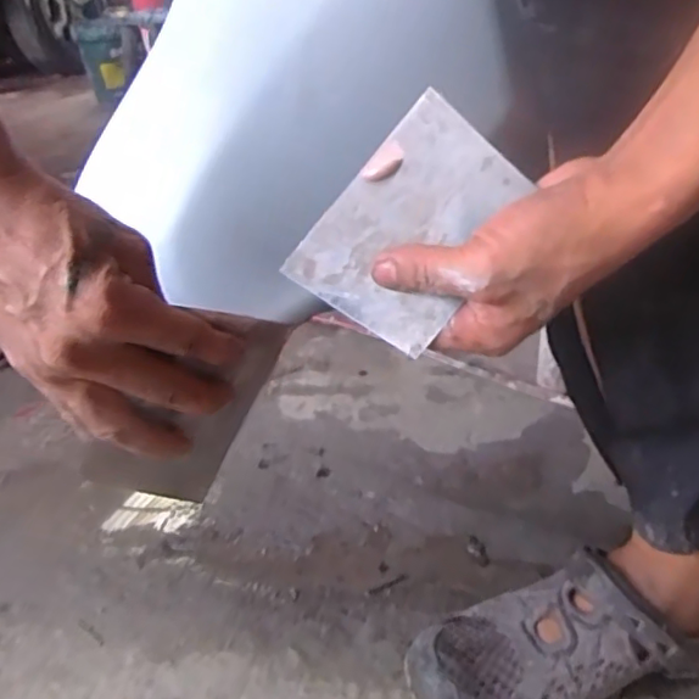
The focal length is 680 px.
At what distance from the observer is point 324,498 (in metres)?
0.699

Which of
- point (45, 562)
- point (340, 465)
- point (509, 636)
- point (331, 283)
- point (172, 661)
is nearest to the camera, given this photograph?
point (331, 283)

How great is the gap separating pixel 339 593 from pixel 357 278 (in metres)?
0.341

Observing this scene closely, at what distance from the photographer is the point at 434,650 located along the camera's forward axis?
1.515 ft

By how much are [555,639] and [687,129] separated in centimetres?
35.1

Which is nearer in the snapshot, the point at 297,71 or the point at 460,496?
the point at 297,71

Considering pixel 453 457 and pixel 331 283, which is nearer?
pixel 331 283

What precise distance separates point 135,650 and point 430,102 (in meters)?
0.467

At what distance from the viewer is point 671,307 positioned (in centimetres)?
39.1

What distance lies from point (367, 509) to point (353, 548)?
0.172 feet

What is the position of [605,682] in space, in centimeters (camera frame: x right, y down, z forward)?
(16.6, 21.6, 44.3)

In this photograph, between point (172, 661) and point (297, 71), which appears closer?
point (297, 71)

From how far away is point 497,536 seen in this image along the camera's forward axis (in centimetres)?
63.3

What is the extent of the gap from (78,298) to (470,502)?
487mm

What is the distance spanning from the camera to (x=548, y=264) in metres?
0.295

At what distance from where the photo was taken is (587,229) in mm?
289

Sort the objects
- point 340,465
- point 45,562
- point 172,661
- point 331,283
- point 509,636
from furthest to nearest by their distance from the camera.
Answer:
point 340,465, point 45,562, point 172,661, point 509,636, point 331,283

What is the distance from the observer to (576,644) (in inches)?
17.86

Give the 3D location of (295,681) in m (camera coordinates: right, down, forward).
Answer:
(-0.040, 0.248, 0.509)

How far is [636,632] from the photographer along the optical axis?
17.60 inches

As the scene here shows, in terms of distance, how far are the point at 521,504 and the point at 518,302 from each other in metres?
0.413

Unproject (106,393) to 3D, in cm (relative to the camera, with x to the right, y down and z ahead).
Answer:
(-11.7, 2.1, 33.0)

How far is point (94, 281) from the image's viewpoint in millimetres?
293
